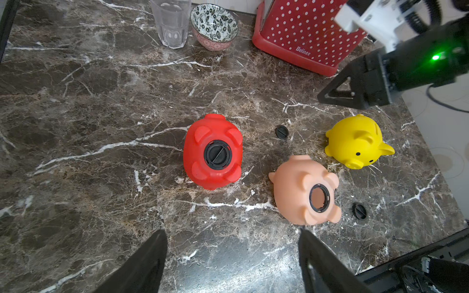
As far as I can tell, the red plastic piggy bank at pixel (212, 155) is 25.3cm from the camera.
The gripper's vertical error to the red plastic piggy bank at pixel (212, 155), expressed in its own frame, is 3.7cm down.
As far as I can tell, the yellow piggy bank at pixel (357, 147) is 35.2cm from the camera.
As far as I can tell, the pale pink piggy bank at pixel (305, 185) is 26.8cm from the camera.
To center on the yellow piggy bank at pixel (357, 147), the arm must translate right.
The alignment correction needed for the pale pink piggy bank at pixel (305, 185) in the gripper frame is 11.9cm right and 8.6cm down.
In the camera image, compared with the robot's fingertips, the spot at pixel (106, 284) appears lower.
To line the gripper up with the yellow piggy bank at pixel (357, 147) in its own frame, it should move 26.9cm right and 7.2cm down.
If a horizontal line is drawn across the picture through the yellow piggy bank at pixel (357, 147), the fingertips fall below it.
